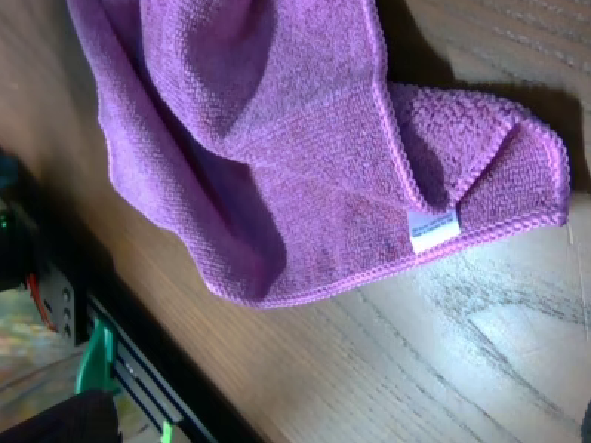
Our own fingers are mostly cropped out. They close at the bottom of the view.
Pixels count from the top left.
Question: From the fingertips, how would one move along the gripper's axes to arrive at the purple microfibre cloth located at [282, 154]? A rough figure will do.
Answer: Left 24 millimeters, then up 30 millimeters, then forward 102 millimeters.

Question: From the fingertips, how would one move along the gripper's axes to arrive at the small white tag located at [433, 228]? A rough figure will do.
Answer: Right 30 millimeters, then up 10 millimeters, then forward 81 millimeters.

